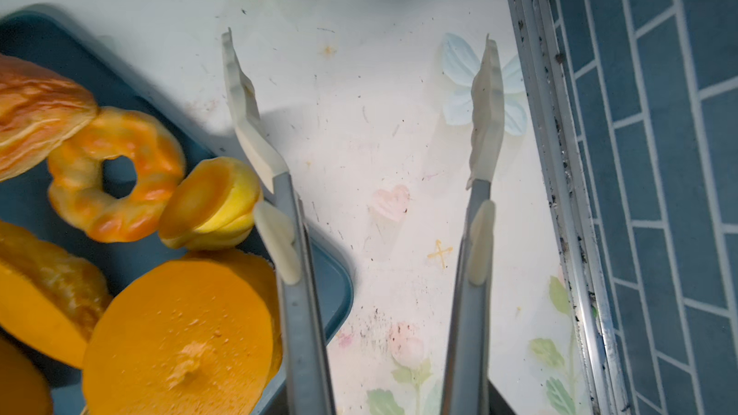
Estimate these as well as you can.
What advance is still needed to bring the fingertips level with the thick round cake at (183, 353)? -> 8.3cm along the approach axis.
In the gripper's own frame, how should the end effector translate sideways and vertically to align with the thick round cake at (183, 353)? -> Move 12.9cm to the left and 7.8cm down.
